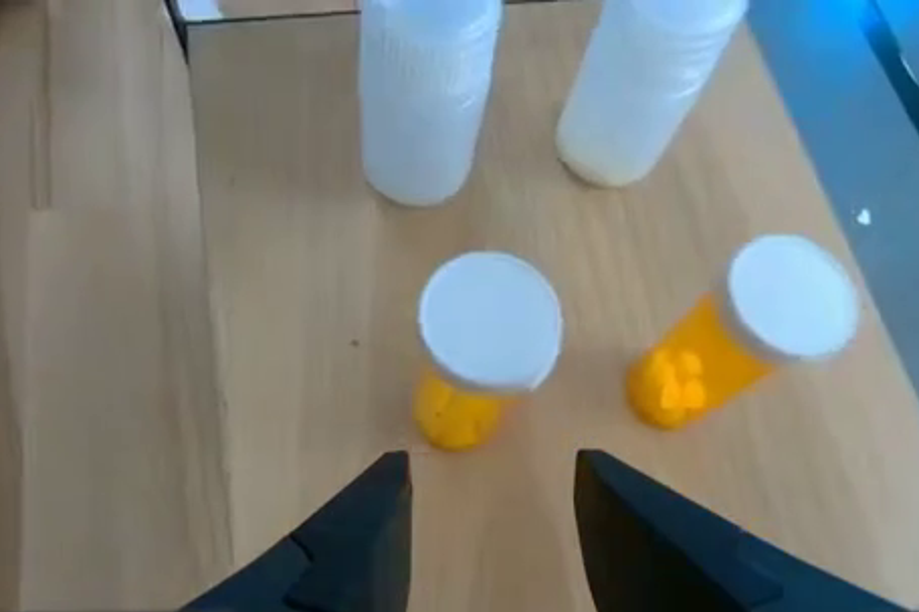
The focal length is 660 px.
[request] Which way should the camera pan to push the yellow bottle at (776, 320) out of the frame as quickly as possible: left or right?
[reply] left
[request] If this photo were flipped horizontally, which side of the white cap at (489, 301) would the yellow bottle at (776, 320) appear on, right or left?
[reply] left
